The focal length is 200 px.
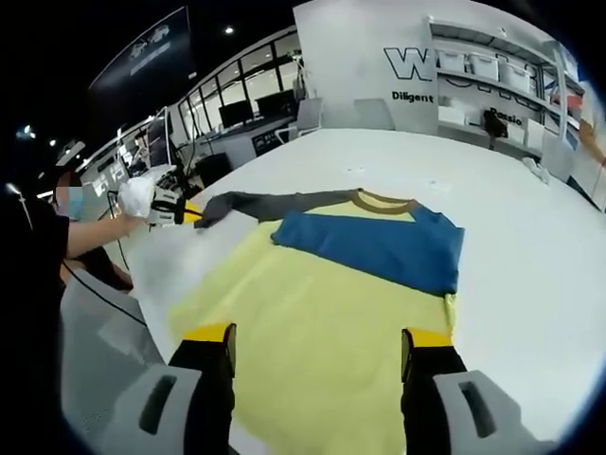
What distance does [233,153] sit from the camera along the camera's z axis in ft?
7.081

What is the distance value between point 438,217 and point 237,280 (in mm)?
357

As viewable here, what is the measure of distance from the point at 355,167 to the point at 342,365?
50.4 centimetres

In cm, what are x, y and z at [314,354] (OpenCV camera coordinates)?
(0.0, 12.4, 18.9)

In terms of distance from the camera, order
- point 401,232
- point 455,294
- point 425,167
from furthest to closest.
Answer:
point 425,167
point 401,232
point 455,294

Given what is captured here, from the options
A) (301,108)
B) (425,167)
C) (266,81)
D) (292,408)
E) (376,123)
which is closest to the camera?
(292,408)

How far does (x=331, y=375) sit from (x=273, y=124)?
8.082 feet

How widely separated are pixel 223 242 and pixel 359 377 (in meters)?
0.334

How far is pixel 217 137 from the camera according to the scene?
2.209 meters

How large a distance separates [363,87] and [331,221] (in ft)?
8.240

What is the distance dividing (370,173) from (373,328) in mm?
406

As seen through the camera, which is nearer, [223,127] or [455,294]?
[455,294]

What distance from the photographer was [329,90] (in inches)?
81.24

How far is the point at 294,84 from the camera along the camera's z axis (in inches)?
80.21

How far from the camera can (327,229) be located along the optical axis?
336 millimetres

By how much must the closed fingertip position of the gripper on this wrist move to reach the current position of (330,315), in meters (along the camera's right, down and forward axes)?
(0.008, 0.035, 0.095)

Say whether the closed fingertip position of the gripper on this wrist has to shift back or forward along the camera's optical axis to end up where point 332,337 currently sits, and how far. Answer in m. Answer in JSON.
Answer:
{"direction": "forward", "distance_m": 0.072}

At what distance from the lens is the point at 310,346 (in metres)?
0.196

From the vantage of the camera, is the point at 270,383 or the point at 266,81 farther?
the point at 266,81

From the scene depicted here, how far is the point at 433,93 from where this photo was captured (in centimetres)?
158.7

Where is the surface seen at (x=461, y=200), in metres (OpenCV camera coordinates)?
(0.323, -0.082, 0.347)

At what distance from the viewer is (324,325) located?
0.699ft

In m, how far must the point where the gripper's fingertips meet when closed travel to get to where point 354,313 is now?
0.103

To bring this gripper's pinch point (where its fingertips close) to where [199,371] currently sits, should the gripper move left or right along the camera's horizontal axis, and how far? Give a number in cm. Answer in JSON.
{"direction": "left", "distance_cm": 5.9}

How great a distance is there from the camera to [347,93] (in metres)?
2.030

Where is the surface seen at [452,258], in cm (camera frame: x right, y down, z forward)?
(19.3, 2.8, 23.2)

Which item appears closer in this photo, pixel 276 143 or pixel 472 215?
pixel 472 215
